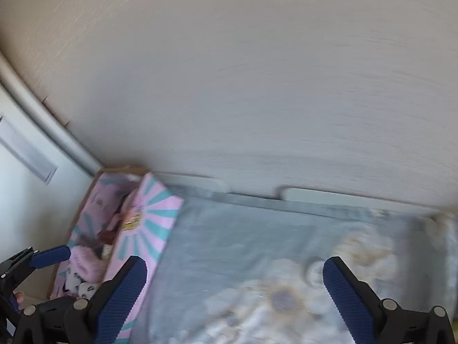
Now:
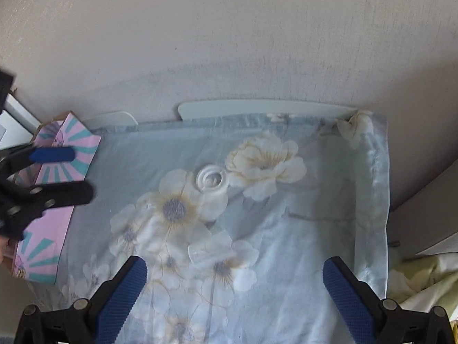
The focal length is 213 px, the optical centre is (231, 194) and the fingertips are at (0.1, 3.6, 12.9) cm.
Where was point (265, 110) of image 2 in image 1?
[368, 205]
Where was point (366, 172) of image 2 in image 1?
[443, 275]
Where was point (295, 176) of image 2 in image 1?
[390, 274]
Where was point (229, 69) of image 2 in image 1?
[340, 169]
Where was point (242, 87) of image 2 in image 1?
[350, 184]
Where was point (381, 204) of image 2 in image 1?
[450, 305]
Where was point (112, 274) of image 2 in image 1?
out of view
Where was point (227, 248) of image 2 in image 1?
[332, 337]
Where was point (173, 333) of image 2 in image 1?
out of view
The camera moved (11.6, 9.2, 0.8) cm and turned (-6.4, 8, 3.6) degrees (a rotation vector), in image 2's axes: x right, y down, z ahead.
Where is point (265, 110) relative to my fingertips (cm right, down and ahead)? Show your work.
In image 1: (368, 205)
Lens distortion: too large to triangulate
Depth by eye ≈ 27.7 cm
Right of the camera ≈ 4.7 cm
Down from the camera ≈ -11.6 cm
Offset = (right, down, depth) − fingertips = (4.7, -11.6, 27.7) − (0.1, 3.6, 12.9) = (4.6, -15.2, 14.8) cm
Between the fingers? no
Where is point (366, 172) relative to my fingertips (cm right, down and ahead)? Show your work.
In image 1: (443, 275)
Lens distortion: too large to triangulate
Depth by eye ≈ 19.5 cm
Right of the camera ≈ 14.5 cm
Down from the camera ≈ -2.3 cm
Offset = (right, down, depth) − fingertips = (14.5, -2.3, 19.5) − (0.1, 3.6, 12.9) = (14.4, -5.9, 6.6) cm
Between the fingers? no
